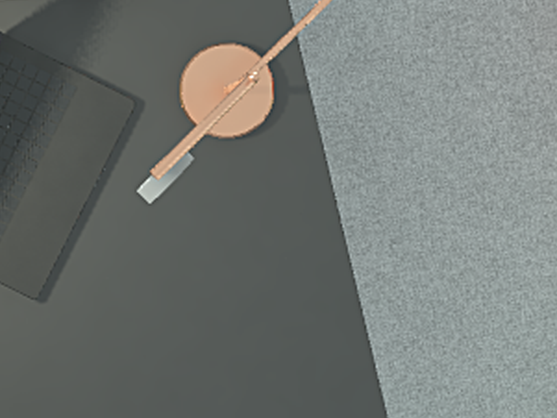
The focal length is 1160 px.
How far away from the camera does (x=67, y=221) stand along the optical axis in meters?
1.552

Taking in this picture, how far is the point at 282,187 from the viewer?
1600mm

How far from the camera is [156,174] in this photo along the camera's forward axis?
4.017ft

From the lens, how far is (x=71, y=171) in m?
1.549

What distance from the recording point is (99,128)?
155.0 centimetres
